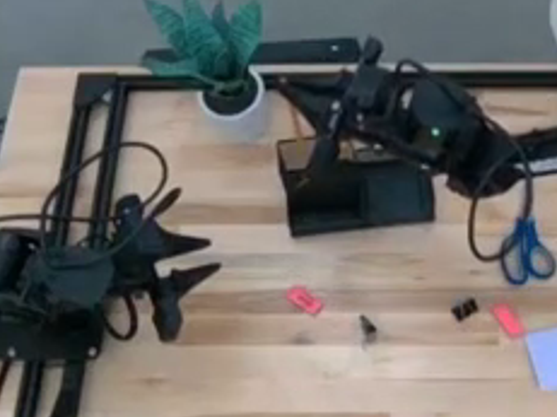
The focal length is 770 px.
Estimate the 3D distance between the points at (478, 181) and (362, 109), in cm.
16.2
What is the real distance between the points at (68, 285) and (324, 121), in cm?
31.8
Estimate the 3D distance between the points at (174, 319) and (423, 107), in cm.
36.7
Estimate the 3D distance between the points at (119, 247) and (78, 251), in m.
0.08
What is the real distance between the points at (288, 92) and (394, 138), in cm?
13.4
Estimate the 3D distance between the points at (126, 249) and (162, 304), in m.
0.07
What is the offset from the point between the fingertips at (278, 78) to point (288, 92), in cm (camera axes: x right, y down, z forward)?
1.2, 1.7, -0.3
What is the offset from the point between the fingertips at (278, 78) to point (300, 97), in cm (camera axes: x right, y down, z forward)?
2.7, 2.4, -1.3
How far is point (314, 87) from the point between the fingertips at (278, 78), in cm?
4.3
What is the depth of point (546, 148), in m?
0.81
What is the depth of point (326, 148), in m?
0.84
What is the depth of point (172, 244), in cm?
94.9
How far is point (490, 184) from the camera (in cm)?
87.4
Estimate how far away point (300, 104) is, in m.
0.89
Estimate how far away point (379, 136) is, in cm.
87.2
